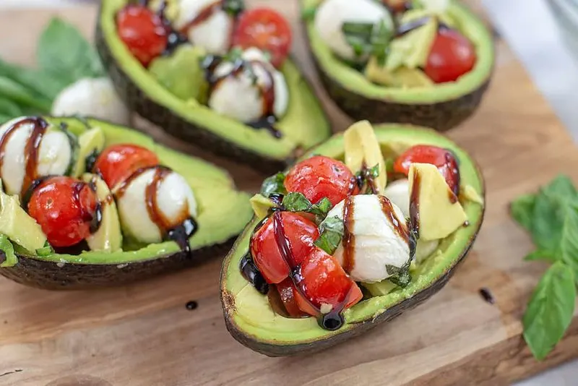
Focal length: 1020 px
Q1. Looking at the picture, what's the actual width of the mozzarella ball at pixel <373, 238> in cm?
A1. ~2.8 cm

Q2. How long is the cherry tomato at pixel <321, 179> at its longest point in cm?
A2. ~2.4 cm

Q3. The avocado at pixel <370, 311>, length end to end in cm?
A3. ~9.8 cm

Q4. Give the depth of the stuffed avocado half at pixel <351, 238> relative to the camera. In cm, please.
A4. ~33.2 cm

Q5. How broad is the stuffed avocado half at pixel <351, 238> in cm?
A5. ~6.0 cm

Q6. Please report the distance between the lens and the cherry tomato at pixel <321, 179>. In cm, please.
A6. ~35.0 cm

